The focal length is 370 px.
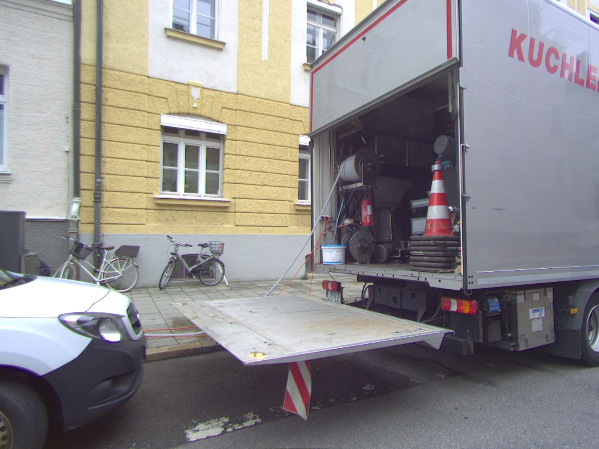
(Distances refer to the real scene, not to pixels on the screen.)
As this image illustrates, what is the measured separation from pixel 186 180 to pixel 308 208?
5.13m

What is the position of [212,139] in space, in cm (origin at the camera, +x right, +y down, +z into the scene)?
(-219, -206, 933)

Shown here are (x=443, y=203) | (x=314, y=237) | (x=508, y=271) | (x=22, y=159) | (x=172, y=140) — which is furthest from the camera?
(x=172, y=140)

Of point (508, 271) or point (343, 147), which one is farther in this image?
point (343, 147)

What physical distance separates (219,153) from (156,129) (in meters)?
1.56

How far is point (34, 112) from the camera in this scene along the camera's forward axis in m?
7.48

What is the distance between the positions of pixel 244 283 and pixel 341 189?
4.52 meters

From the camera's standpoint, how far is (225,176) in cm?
928

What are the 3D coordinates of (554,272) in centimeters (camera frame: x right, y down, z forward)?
(263, 48, 377)

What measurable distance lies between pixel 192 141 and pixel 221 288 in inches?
141

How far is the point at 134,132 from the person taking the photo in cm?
831

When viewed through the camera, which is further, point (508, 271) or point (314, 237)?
point (314, 237)

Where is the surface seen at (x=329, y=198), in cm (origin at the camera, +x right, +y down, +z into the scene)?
(44, -37, 541)

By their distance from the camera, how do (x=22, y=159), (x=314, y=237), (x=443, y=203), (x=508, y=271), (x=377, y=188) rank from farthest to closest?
(x=22, y=159) > (x=377, y=188) > (x=314, y=237) > (x=443, y=203) > (x=508, y=271)

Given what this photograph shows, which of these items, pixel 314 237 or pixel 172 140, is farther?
pixel 172 140

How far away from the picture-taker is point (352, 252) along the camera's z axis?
4.96 m

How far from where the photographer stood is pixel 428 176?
143 inches

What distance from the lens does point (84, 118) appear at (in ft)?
25.7

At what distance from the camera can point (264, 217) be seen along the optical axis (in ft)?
32.1

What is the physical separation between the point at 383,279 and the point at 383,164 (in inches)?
68.0

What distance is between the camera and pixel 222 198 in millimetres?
9170

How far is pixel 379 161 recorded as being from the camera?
17.7 feet

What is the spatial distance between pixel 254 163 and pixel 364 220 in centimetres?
521
